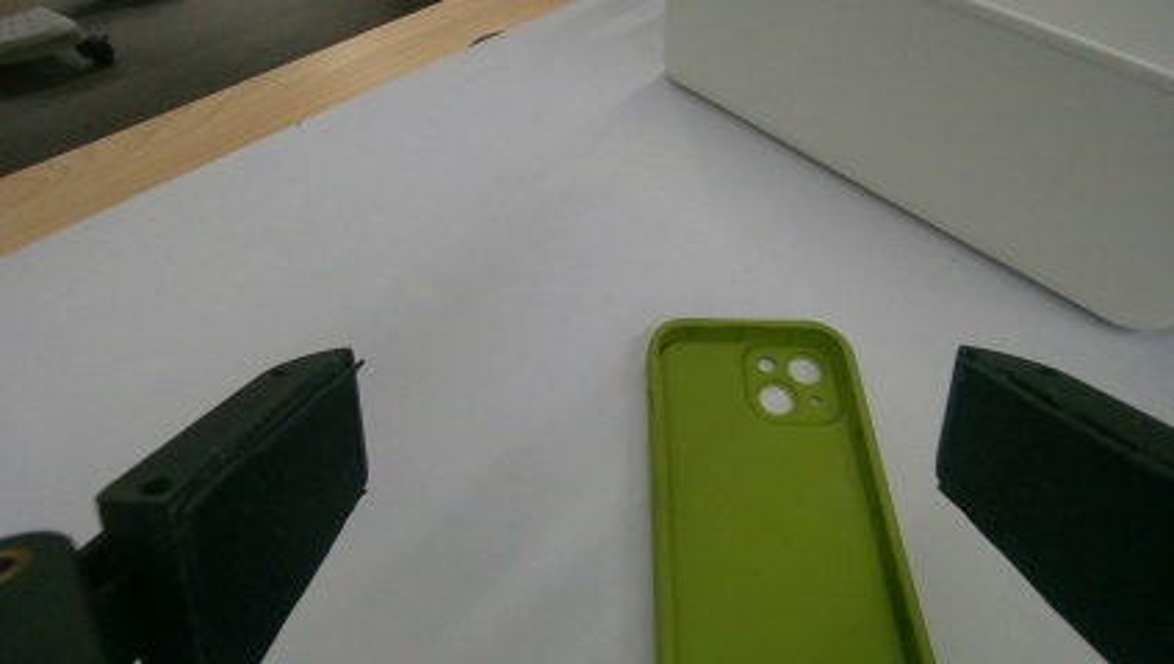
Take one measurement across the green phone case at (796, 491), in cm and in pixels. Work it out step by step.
Real span ~ 7.7 cm
Edge pixels: (650, 496), (886, 488)
Span in pixels = sqrt((886 - 650)**2 + (496 - 488)**2) = 236 px
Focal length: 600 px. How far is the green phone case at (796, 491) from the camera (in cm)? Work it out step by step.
Depth = focal length * real span / span in pixels = 600 * 7.7 / 236 = 19.6 cm
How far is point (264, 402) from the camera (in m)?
0.072
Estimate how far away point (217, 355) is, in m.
0.234
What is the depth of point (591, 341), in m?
0.237
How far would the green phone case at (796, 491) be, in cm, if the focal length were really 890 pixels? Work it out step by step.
Depth = focal length * real span / span in pixels = 890 * 7.7 / 236 = 29.0 cm
